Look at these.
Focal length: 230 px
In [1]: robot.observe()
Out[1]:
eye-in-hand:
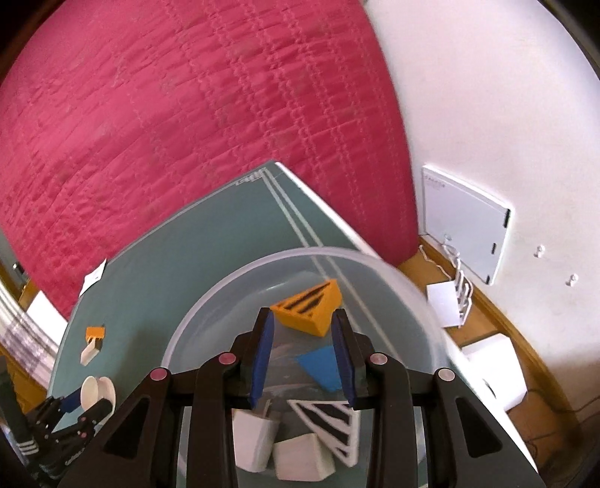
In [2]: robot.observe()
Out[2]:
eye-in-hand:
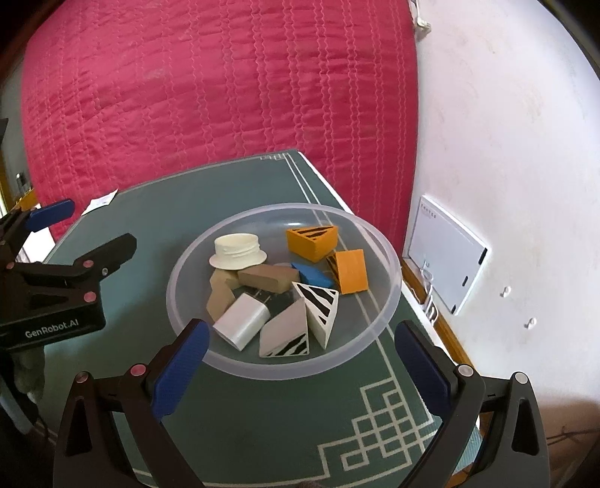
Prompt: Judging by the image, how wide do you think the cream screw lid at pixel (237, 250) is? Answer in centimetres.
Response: approximately 5.2 centimeters

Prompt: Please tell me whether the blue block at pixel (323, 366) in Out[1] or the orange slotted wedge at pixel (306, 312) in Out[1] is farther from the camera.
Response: the orange slotted wedge

